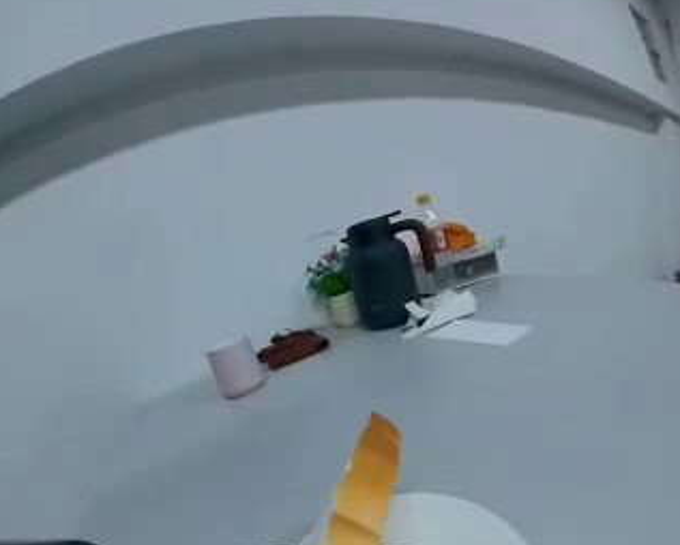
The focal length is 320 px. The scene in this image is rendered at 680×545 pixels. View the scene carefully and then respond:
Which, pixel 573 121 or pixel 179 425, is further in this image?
pixel 573 121

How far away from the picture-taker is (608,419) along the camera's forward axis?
0.658 feet

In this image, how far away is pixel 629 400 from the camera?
21.4 centimetres

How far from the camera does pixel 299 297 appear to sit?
0.804 metres

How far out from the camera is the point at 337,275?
75.4 cm

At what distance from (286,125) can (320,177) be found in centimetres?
15.4

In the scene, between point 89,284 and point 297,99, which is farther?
point 297,99

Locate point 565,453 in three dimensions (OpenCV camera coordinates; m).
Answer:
(0.169, 0.120, 0.182)

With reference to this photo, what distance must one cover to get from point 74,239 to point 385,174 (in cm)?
77.4

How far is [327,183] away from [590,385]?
73.0 cm

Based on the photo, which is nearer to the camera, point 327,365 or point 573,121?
point 327,365

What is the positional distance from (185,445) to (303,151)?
2.341ft

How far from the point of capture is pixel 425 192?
963 mm

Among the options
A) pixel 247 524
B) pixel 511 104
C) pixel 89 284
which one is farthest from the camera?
pixel 511 104

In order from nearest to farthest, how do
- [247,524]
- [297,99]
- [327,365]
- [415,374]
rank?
1. [247,524]
2. [415,374]
3. [327,365]
4. [297,99]

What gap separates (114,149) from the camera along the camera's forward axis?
26.61 inches

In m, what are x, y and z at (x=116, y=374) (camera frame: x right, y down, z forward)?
(-0.517, 0.202, 0.634)

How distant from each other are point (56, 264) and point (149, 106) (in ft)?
1.355

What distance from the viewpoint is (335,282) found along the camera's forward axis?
29.66 inches

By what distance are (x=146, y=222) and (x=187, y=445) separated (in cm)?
52.3

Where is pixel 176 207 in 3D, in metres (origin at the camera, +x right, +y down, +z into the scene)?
(-0.362, -0.162, 0.718)

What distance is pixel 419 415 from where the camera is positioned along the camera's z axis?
29.6 cm

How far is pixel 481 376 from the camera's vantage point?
13.23 inches
